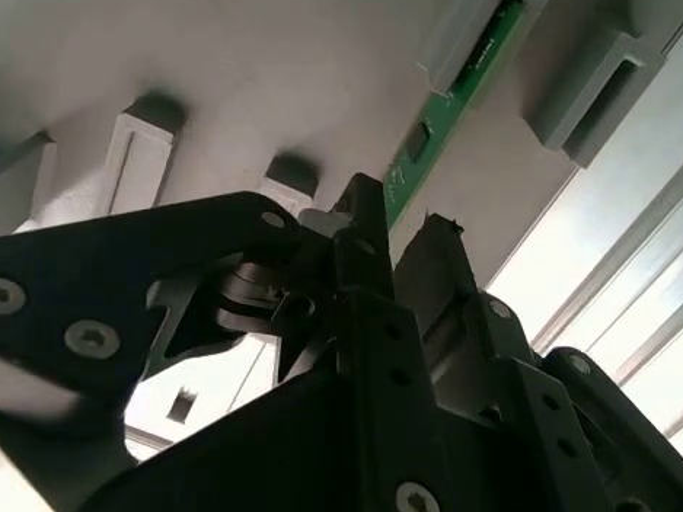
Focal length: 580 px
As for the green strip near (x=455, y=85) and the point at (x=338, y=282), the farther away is the green strip near (x=455, y=85).
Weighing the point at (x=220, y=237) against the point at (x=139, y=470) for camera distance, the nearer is the point at (x=139, y=470).
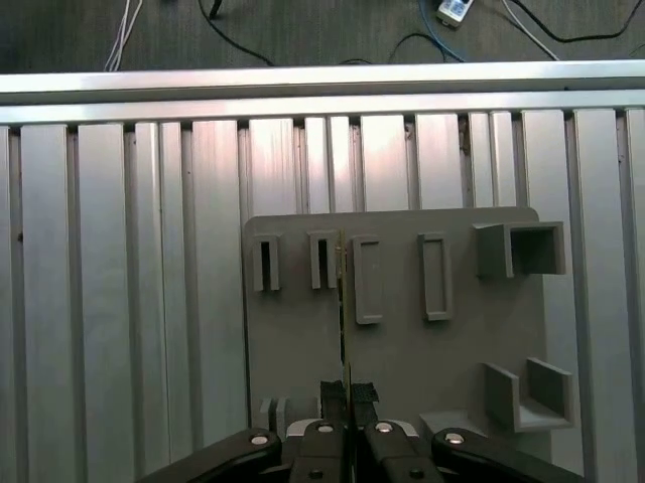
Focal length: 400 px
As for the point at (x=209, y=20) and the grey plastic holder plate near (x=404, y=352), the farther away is the point at (x=209, y=20).
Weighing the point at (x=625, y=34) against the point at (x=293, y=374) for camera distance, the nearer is the point at (x=293, y=374).
